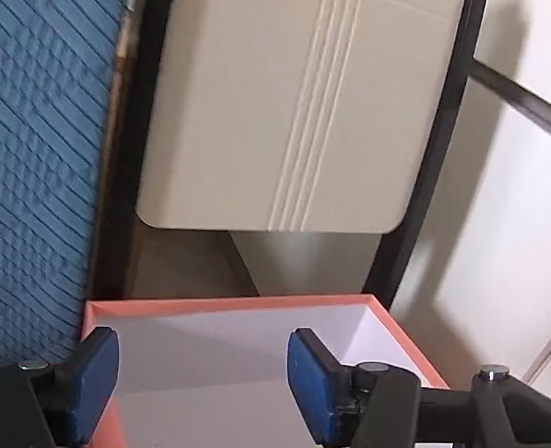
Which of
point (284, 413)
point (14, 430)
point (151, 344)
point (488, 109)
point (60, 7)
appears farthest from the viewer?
point (488, 109)

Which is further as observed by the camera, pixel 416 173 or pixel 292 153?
pixel 416 173

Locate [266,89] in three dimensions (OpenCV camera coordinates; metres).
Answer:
(-0.006, -0.112, 0.449)

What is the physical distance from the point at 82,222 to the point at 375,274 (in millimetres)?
346

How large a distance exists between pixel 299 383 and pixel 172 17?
0.327 metres

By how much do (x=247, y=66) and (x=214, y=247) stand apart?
981mm

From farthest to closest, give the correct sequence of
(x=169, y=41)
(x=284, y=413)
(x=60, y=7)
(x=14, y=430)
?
(x=284, y=413), (x=169, y=41), (x=60, y=7), (x=14, y=430)

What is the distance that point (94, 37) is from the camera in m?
0.361

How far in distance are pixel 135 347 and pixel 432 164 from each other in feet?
1.159

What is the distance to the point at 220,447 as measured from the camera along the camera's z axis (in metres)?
0.498

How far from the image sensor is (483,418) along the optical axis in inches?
3.38

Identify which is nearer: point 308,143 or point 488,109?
point 308,143

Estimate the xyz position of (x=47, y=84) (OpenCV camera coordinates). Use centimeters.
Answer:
(-16.4, -10.2, 36.6)

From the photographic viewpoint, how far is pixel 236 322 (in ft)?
1.704

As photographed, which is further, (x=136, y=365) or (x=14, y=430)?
(x=136, y=365)

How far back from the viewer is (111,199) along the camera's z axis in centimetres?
42.7

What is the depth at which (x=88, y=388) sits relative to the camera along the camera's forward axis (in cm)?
10.5

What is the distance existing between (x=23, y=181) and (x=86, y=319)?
0.127 m

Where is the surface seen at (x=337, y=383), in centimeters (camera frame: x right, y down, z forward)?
(1.4, 3.4, 11.4)

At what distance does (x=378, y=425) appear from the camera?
3.31 inches

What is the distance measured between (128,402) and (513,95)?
566mm

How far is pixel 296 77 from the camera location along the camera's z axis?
45.6cm

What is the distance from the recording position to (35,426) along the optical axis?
76 mm
